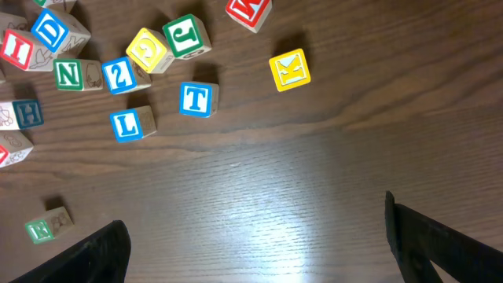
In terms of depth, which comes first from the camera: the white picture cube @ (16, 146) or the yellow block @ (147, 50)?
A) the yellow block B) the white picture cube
A)
